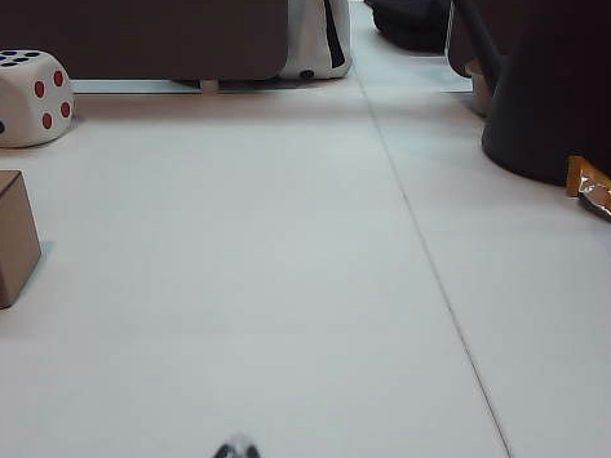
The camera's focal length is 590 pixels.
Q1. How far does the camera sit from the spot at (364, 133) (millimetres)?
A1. 634

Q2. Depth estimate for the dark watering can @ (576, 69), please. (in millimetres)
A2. 486

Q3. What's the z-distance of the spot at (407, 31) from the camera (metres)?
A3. 0.933

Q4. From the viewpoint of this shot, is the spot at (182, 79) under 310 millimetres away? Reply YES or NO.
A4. NO

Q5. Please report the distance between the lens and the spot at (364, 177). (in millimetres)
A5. 537

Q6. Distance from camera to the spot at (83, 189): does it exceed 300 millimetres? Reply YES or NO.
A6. YES

